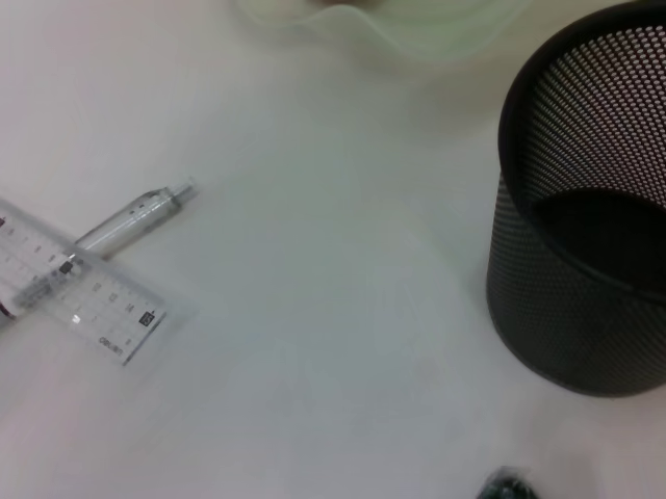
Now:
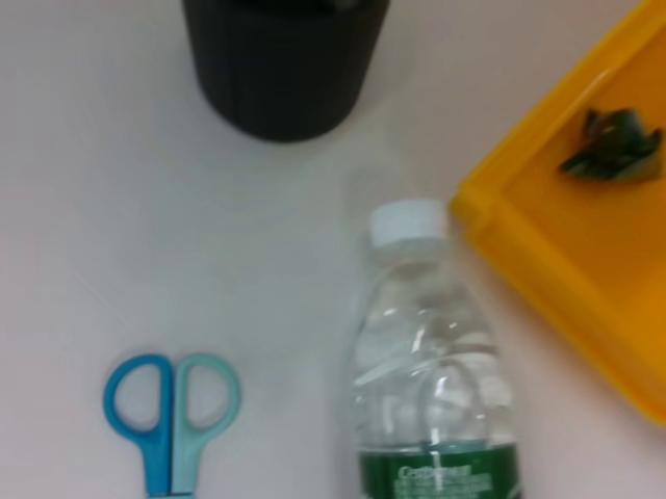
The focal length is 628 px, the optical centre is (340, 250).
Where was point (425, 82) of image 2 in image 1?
out of view
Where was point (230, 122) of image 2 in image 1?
[551, 379]
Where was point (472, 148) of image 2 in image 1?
out of view
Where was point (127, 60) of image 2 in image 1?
[405, 319]
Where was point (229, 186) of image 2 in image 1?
[568, 467]
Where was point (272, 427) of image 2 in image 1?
out of view
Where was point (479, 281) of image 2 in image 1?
out of view
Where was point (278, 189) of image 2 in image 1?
[637, 463]
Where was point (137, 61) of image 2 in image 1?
[417, 318]
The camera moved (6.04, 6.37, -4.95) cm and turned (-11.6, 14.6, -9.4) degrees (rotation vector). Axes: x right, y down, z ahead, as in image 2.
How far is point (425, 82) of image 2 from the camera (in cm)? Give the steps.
In image 1: out of view, so can't triangulate
Depth by eye ≈ 31.3 cm
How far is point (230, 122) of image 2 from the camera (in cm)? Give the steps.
In image 1: (551, 379)
Lens distortion: small
Without the rotation = (551, 379) rotated by (11.6, -14.6, 9.4) degrees = (369, 265)
Disparity in y = 265 - 122 = 143 px
Pixels from centre = 265 - 250 = 15 px
Depth = (focal length × move down - pixels from centre × move ahead) / disparity = (628 × 6.37 - 15 × (-4.95)) / 143 = (4000.36 - (-74.25)) / 143 = 4074.61 / 143 = 28.5 cm
